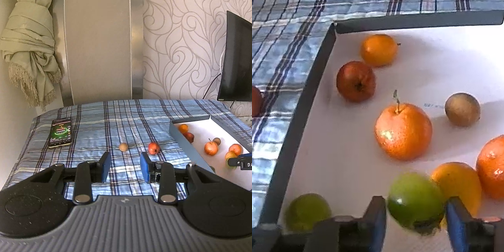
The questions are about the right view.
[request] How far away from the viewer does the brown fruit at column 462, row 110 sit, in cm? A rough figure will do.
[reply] That's 25 centimetres.
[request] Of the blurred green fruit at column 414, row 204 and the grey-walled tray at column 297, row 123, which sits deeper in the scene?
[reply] the grey-walled tray
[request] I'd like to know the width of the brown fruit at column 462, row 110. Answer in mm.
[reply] It measures about 26 millimetres.
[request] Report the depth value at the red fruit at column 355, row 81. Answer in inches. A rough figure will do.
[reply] Roughly 11 inches from the viewpoint.
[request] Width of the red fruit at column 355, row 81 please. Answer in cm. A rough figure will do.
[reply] 3 centimetres, roughly.
